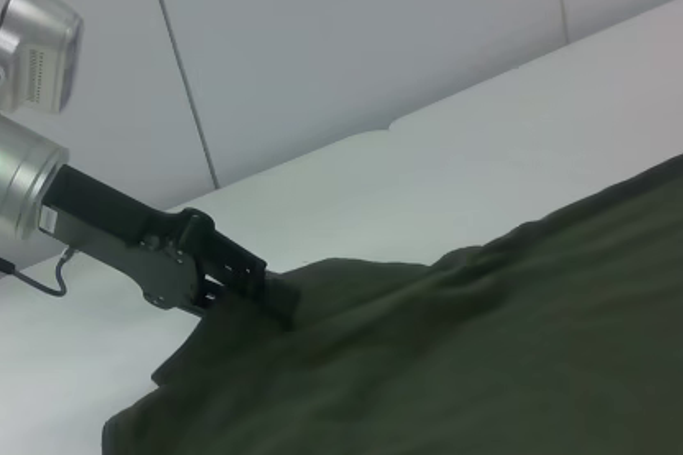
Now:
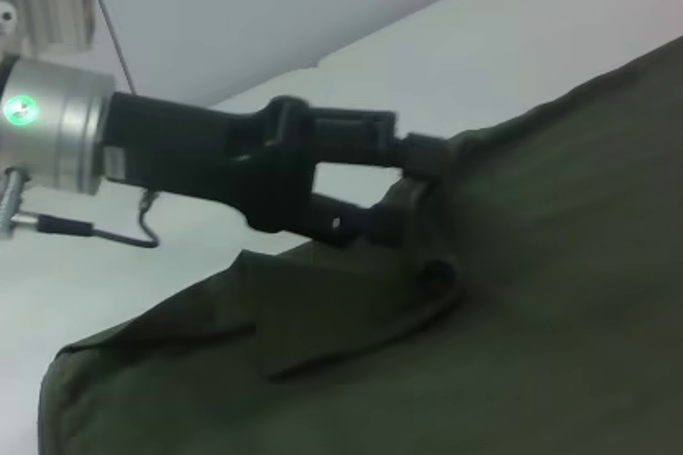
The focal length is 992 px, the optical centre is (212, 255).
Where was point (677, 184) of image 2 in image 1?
out of view
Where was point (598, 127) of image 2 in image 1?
[676, 206]
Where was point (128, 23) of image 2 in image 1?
[202, 78]
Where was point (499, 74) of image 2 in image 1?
[574, 146]
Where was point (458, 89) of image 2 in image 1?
[531, 158]
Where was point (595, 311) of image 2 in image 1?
[672, 399]
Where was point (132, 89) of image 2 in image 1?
[202, 142]
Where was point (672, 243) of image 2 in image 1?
out of view
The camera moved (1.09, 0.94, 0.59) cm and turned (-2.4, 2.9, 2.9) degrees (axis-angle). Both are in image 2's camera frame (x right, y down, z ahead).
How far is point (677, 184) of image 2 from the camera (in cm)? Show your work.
In image 1: out of view, so can't triangulate
Depth ≈ 50.3 cm
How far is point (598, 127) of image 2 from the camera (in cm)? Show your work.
In image 1: (676, 206)
Lens distortion: small
Without the rotation = (676, 206) rotated by (2.4, -2.9, -2.9) degrees = (614, 144)
Disparity in y = 144 - 127 = 17 px
Pixels from centre = 144 - 255 = -111 px
Depth = (focal length · move down - pixels from centre · move ahead) / disparity = (992 · 0.94 - (-111) · 0.59) / 17 = (932.48 - (-65.49)) / 17 = 997.97 / 17 = 58.7 cm
